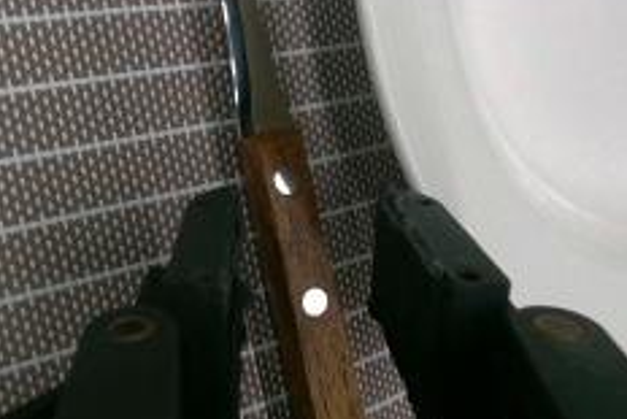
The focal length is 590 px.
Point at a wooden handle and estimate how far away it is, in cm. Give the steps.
Location: (274, 152)
Edge pixels: (278, 337), (342, 323)
Span in the image = sqrt((342 - 278)**2 + (337 - 323)**2) = 66 px
Real span ~ 1.4 cm
Distance from the camera = focal length * real span / span in the image = 590 * 1.4 / 66 = 12.5 cm
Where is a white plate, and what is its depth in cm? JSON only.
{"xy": [595, 9], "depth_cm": 16.9}
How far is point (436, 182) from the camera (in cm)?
10.6
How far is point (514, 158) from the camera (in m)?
0.15
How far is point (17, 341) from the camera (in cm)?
11.1
